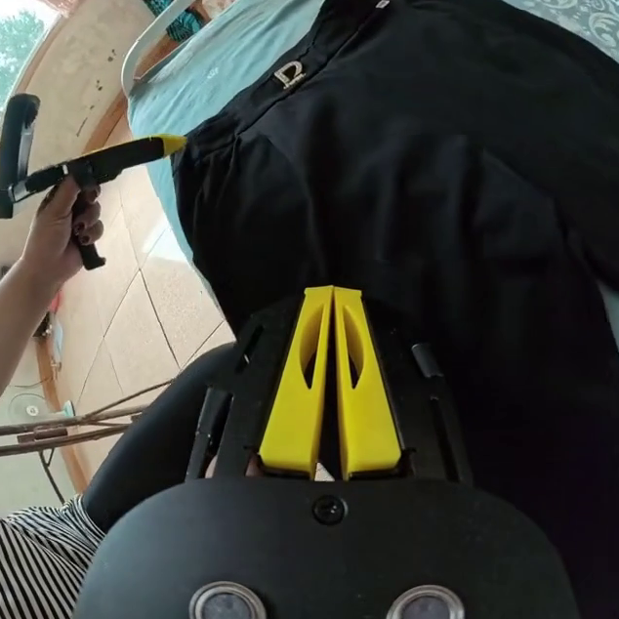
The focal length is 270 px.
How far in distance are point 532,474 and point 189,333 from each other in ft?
3.631

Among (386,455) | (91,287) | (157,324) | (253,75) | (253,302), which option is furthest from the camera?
(91,287)

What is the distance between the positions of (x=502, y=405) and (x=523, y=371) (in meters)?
0.029

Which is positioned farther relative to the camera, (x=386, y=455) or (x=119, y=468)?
(x=119, y=468)

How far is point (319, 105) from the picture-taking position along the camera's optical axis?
221 mm

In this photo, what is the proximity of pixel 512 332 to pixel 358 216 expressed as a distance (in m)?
0.141

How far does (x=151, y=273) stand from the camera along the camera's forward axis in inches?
47.17

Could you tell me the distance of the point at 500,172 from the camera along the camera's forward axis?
0.509ft

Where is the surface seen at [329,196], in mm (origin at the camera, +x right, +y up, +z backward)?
(15, 90, -208)

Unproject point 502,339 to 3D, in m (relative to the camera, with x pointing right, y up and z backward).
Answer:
(0.131, -0.022, -0.158)

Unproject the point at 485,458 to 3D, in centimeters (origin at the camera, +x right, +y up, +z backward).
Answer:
(12.7, -11.2, -15.9)

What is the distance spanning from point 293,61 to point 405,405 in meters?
0.368

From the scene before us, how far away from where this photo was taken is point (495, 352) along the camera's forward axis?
16.0cm

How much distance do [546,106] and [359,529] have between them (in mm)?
309

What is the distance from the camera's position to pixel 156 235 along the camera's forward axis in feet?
3.968

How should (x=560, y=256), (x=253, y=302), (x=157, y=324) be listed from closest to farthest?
(x=560, y=256)
(x=253, y=302)
(x=157, y=324)

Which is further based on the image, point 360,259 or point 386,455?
point 360,259

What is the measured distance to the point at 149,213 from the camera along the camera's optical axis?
1.258 meters

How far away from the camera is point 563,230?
13.7 cm

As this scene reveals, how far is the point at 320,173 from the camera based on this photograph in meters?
0.212

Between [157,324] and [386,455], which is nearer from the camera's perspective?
[386,455]

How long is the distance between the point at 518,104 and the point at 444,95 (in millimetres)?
68

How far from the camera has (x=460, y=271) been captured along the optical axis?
0.168 metres
